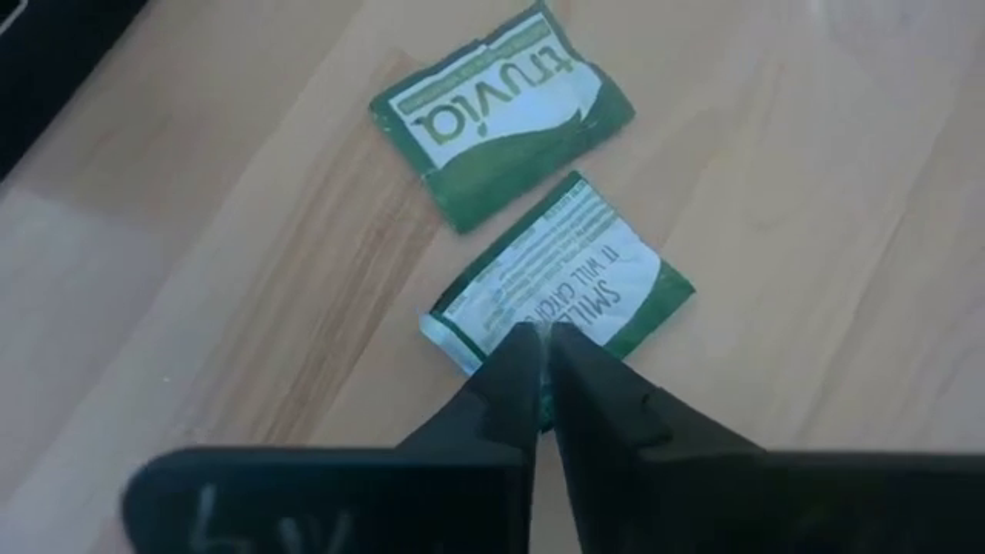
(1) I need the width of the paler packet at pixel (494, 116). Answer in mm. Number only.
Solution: 43
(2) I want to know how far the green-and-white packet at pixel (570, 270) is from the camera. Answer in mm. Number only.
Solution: 101
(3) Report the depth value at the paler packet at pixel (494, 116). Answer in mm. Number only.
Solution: 104
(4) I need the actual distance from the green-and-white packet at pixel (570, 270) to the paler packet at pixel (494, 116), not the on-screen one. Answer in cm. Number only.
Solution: 3.5
